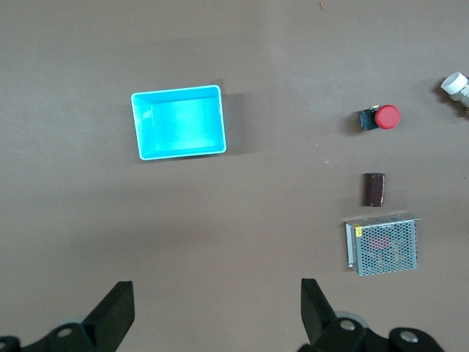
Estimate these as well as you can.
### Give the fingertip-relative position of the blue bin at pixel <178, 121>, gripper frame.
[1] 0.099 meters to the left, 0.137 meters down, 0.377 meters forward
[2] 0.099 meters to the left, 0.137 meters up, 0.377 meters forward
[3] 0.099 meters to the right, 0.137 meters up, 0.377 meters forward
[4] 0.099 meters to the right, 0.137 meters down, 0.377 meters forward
2

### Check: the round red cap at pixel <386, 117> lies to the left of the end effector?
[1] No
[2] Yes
1

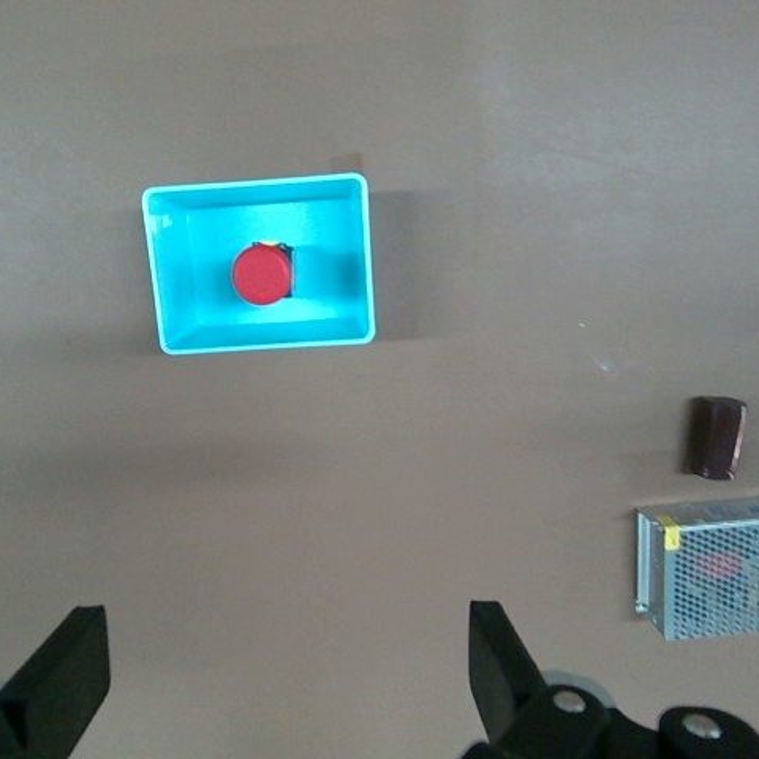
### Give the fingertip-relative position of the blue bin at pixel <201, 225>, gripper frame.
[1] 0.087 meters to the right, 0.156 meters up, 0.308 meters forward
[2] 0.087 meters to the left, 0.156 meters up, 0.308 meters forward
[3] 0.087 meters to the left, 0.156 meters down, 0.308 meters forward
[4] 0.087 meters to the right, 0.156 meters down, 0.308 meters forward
2

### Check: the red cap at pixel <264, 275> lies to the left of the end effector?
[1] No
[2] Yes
2

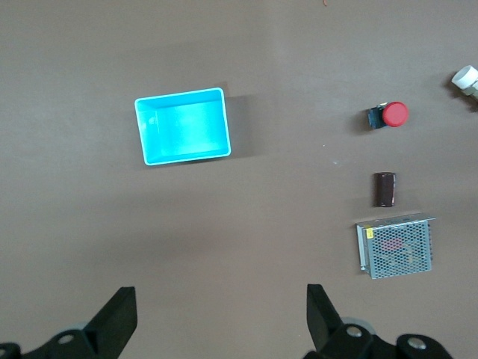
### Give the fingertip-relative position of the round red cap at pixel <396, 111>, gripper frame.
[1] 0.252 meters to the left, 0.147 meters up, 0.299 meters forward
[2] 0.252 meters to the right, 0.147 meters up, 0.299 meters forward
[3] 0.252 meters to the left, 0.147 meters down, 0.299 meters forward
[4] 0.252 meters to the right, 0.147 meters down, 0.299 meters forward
2

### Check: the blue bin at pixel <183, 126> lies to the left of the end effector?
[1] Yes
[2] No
1

